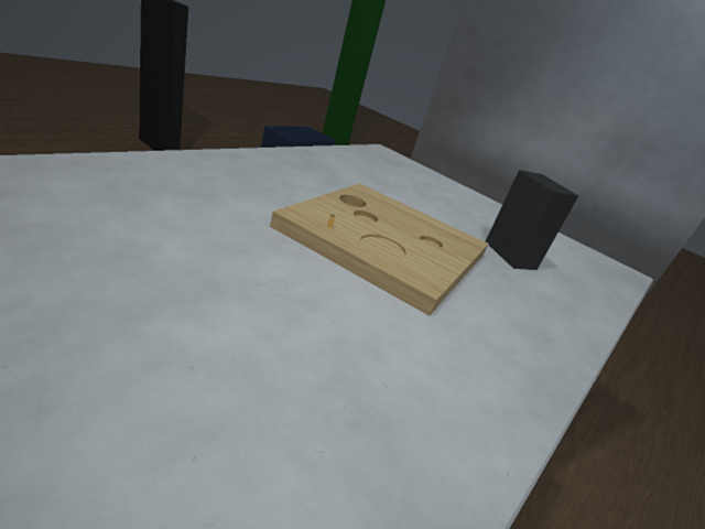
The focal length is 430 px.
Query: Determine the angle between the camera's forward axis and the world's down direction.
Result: about 61°
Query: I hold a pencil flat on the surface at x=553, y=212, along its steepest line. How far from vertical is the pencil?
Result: about 0°
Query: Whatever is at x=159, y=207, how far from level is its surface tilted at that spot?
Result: about 0°
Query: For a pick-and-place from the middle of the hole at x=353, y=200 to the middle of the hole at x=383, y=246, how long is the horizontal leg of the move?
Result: about 0.11 meters
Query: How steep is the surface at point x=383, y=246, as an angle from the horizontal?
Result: about 0°
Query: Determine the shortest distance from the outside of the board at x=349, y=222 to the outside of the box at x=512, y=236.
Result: about 0.03 meters
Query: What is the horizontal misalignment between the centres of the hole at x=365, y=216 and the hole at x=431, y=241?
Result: about 0.08 meters
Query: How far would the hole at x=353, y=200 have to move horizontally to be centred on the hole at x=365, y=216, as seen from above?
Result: about 0.04 meters
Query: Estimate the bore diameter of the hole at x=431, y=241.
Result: about 0.03 meters
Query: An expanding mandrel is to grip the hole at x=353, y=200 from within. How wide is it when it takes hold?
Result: about 0.03 meters
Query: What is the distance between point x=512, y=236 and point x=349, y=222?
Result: about 0.21 meters
